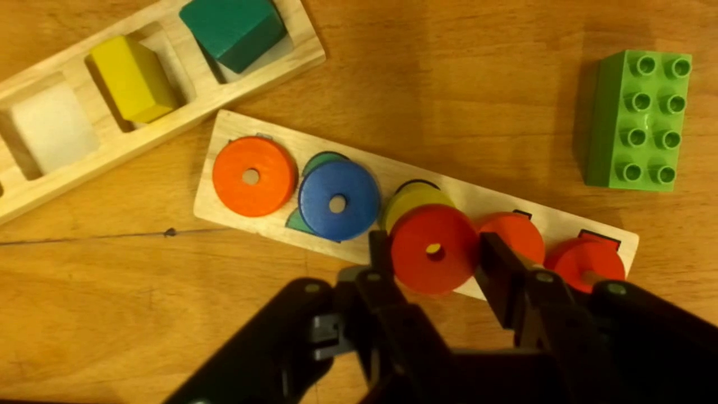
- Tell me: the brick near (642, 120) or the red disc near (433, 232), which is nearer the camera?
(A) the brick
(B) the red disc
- B
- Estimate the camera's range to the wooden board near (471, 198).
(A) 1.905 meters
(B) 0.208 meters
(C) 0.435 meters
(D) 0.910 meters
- B
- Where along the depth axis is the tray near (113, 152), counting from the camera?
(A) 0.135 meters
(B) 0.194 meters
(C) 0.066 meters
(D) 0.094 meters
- B
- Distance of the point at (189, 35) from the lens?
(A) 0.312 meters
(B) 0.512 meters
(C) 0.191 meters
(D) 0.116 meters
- C
